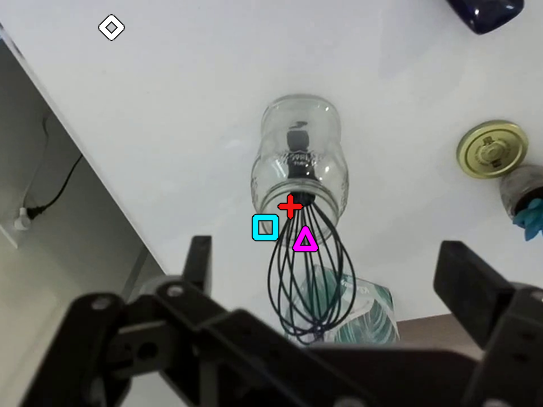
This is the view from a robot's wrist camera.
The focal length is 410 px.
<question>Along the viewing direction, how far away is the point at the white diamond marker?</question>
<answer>16.5 in, roughly.</answer>
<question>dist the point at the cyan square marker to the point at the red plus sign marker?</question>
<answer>Roughly 1.2 in in a straight line.</answer>
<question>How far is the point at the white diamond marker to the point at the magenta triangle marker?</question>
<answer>Approximately 11.7 in.</answer>
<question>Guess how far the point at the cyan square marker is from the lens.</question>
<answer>Maybe 13.6 in.</answer>
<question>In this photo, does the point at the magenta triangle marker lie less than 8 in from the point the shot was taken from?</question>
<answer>No.</answer>
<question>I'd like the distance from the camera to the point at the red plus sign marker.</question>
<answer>It's roughly 13.1 in from the lens.</answer>
